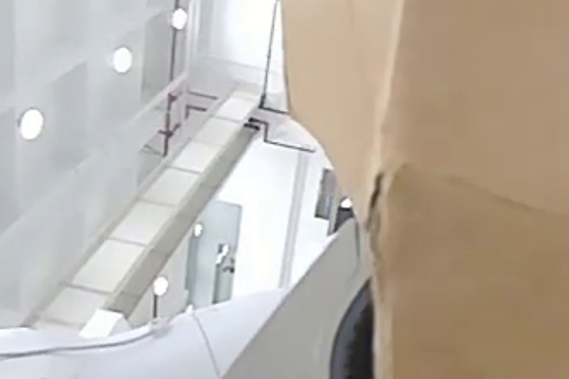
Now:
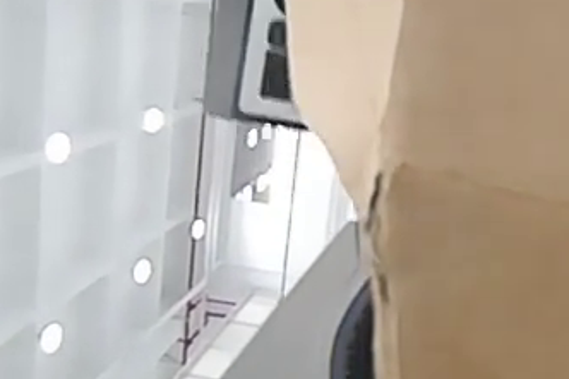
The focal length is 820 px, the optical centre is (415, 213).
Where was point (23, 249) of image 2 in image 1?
out of view
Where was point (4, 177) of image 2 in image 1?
out of view
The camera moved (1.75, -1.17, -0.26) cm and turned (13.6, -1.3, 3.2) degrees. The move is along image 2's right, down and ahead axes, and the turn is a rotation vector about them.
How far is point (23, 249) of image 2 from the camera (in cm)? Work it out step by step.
In image 1: out of view, so can't triangulate
Depth by eye: about 597.6 cm
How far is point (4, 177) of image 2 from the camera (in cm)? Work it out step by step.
In image 1: out of view, so can't triangulate
Depth by eye: about 572.6 cm
